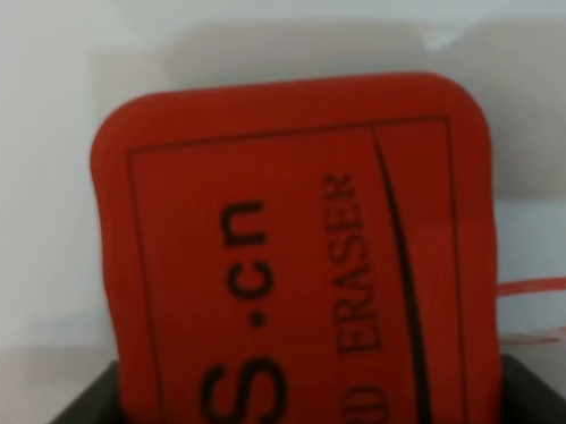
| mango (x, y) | Not found |
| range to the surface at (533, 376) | 10.3 centimetres |
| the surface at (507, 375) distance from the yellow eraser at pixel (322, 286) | Not found |
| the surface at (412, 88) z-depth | 9.4 centimetres |
